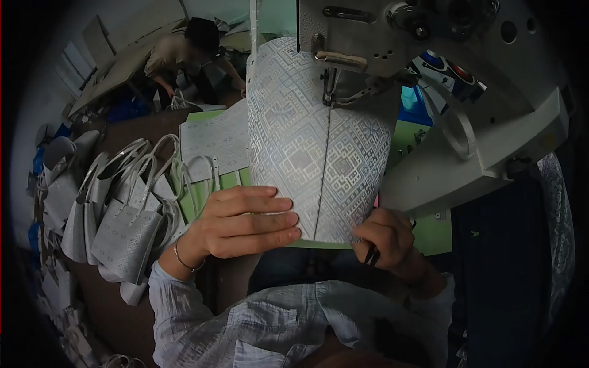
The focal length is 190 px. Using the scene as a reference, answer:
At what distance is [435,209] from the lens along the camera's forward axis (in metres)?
0.629

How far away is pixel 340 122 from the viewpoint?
0.640ft

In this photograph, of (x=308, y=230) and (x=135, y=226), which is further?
(x=135, y=226)

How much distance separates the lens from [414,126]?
28.38 inches

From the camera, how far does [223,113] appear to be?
0.731 m

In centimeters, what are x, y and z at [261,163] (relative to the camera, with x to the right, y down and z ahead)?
(-4.3, -2.2, 21.1)

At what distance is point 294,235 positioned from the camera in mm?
186

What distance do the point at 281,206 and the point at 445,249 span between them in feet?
2.588

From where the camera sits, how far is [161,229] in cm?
54.3

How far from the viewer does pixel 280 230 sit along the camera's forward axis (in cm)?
18.1

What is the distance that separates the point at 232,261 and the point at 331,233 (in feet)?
4.623

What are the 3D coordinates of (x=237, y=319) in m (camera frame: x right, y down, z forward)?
(-0.091, 0.201, 0.215)

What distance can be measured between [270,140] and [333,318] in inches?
10.61

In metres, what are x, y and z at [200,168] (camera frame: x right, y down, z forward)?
(-0.378, -0.056, 0.656)

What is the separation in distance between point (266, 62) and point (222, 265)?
1460mm

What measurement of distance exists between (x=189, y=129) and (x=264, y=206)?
0.695 meters

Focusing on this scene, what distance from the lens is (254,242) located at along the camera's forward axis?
0.562 ft

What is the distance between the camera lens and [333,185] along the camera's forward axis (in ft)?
0.635

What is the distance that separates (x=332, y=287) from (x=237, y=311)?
203mm
